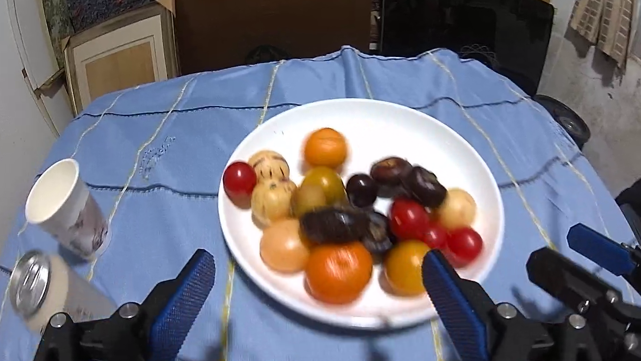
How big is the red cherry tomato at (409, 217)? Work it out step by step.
Real size ≈ 2.9 cm
Edge pixels: (409, 199), (409, 239)
Size in the image = 239 − 199 = 40 px
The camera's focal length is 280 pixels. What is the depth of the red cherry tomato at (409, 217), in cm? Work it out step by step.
Distance = focal length × real size ÷ size in the image = 280 × 2.9 ÷ 40 = 20.3 cm
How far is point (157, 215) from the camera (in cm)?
25.0
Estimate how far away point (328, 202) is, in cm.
22.1
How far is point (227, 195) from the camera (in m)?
0.227
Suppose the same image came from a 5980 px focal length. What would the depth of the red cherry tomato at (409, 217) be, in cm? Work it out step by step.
Distance = focal length × real size ÷ size in the image = 5980 × 2.9 ÷ 40 = 433.6 cm
